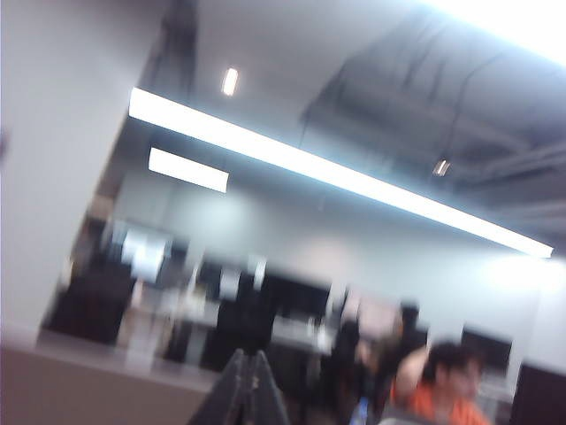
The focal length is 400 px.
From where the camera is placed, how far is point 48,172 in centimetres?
198.7

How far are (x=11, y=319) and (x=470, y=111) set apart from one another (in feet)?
10.358

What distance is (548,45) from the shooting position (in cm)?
175.3

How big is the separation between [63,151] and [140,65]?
663 millimetres

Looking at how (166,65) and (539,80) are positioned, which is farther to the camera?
(166,65)

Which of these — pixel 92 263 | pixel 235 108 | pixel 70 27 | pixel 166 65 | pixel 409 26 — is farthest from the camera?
pixel 235 108

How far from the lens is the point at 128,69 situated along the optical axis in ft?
7.382

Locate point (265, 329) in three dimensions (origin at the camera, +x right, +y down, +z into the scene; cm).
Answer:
(-15.6, 82.8, 281.4)

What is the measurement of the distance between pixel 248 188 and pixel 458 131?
1910mm

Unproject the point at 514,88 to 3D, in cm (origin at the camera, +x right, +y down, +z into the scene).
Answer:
(147.8, -80.4, 264.2)

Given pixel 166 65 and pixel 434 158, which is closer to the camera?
pixel 166 65

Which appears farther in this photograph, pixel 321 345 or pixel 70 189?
pixel 321 345

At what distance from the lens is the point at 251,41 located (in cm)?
264.8

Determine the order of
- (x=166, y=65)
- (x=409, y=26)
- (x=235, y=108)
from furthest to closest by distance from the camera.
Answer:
(x=235, y=108) > (x=166, y=65) > (x=409, y=26)

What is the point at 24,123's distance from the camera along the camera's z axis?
1891 mm

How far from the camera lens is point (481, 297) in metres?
3.949

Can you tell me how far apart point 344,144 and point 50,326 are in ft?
9.264

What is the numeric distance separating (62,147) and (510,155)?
343.5cm

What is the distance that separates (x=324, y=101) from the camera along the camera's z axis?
3.262m

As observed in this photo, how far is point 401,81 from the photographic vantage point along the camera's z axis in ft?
9.243

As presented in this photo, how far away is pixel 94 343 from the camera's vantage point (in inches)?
90.01

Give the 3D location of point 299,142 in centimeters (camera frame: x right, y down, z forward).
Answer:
(11.3, -69.5, 403.9)

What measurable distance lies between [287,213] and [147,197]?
4.181 ft
